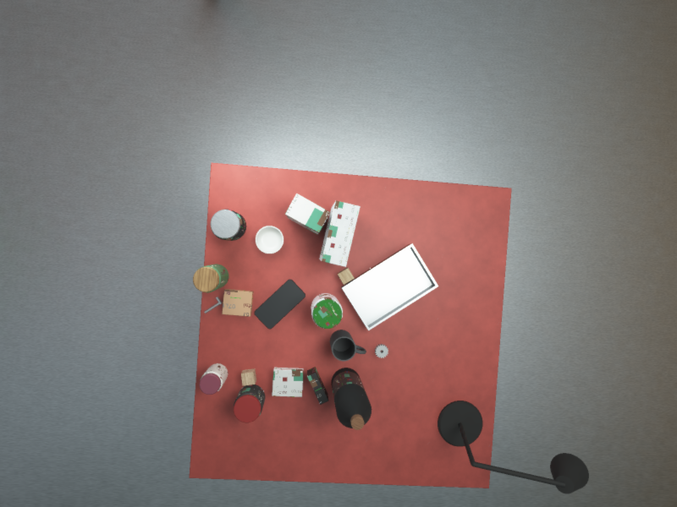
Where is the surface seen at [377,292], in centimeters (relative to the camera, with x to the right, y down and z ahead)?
(11.5, 11.8, 132.2)

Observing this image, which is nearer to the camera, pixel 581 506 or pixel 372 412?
pixel 372 412

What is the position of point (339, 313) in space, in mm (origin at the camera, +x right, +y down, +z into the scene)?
(3, 159, 1175)

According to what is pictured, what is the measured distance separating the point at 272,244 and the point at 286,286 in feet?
0.42

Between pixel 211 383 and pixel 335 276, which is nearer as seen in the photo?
pixel 211 383

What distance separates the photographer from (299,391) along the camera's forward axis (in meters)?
1.29

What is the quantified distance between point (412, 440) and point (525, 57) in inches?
74.12

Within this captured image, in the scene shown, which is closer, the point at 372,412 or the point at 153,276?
the point at 372,412

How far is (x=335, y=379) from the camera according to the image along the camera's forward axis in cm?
125.7

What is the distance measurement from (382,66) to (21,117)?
5.525 ft

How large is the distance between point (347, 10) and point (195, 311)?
160.2 centimetres

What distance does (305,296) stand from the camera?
4.273 ft

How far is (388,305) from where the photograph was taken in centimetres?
132.5

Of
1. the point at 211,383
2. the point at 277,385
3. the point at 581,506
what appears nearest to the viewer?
the point at 211,383

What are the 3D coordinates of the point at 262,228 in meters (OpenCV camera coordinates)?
(-0.219, -0.072, 1.279)

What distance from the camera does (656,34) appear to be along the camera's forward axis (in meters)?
2.22

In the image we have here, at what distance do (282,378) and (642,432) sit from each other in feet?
6.67

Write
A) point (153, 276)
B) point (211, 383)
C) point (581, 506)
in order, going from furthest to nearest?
point (581, 506), point (153, 276), point (211, 383)

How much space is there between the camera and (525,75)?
2175mm

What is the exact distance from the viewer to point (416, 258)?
1326mm

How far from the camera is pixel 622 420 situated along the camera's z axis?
2.23 m

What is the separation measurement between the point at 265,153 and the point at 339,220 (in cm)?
111.9

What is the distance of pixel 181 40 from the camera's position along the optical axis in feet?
6.75
